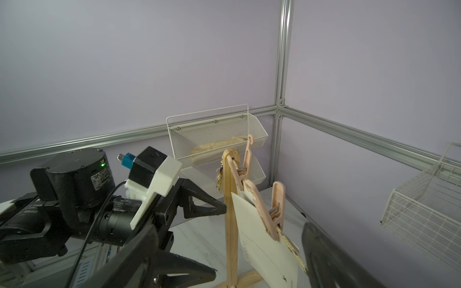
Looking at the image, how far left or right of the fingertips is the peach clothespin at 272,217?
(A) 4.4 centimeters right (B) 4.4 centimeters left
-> A
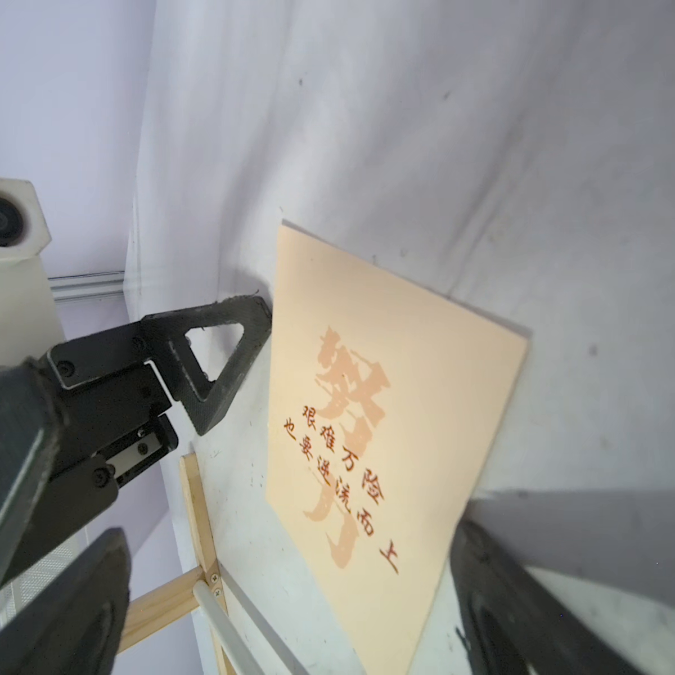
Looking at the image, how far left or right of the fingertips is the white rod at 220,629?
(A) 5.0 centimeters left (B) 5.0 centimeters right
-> A
